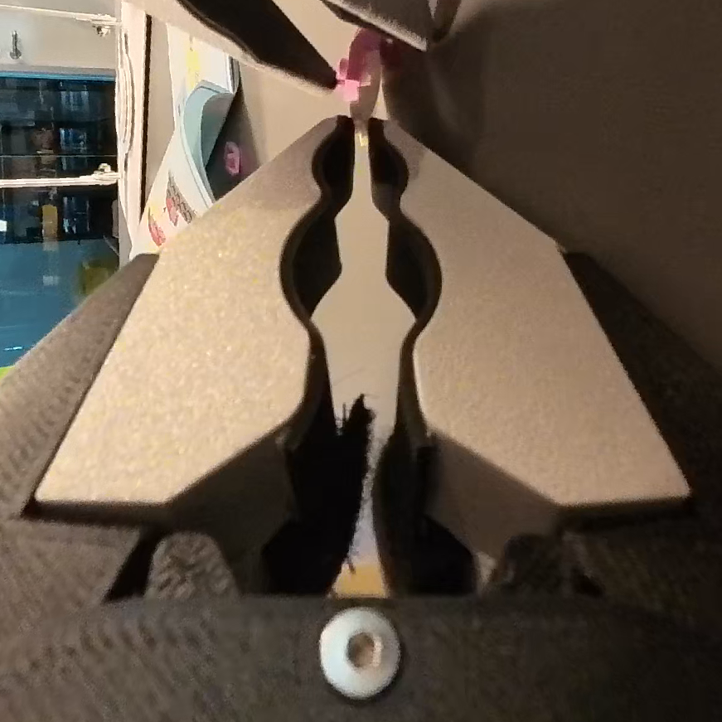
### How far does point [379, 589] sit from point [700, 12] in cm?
Roughly 13.9 cm

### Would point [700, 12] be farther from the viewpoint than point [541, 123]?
No

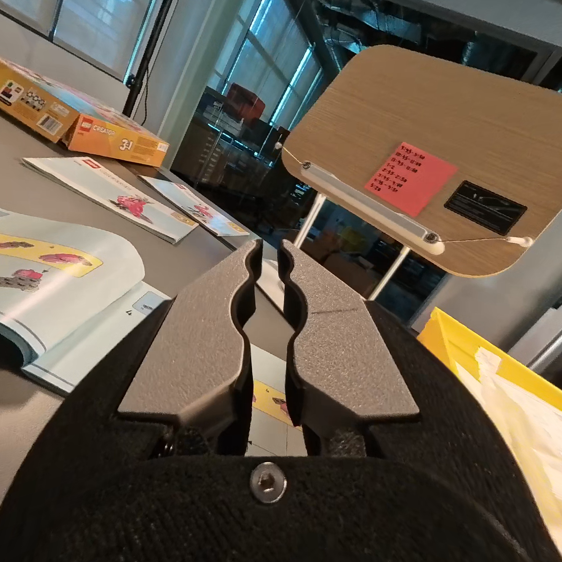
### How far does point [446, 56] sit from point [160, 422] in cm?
Roughly 464.5 cm

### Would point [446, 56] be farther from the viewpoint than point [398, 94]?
Yes

